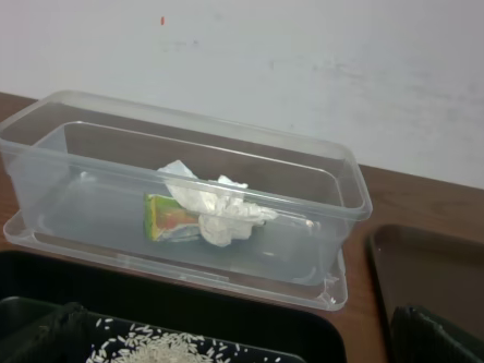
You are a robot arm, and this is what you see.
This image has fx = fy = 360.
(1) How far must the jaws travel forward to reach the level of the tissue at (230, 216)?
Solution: 7.5 inches forward.
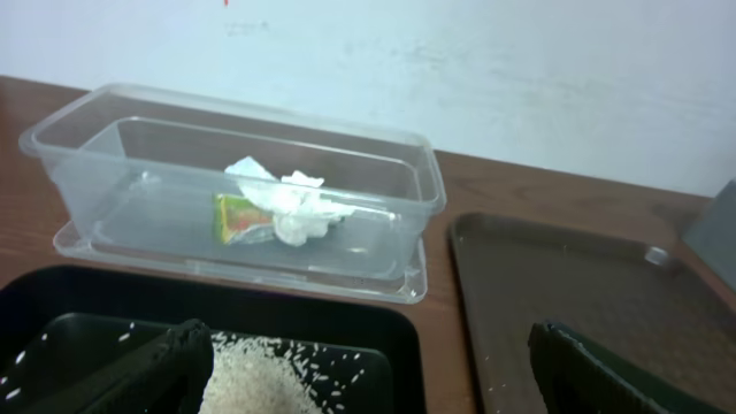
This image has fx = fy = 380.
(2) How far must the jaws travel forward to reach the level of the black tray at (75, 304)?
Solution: 5.5 inches forward.
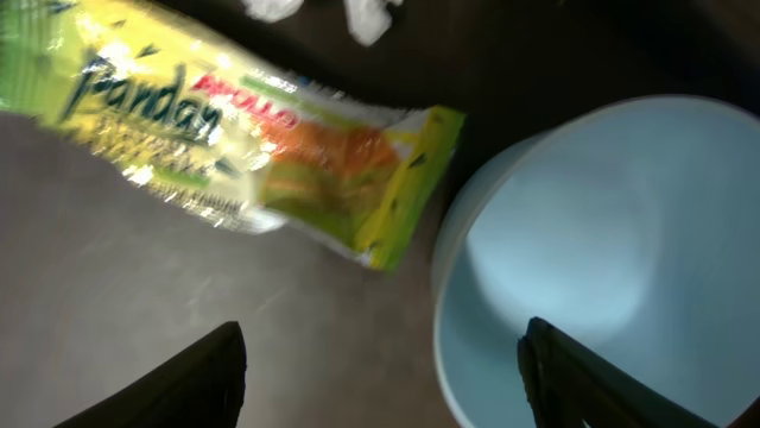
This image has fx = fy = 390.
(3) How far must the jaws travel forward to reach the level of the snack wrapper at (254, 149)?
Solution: 2.0 inches forward.
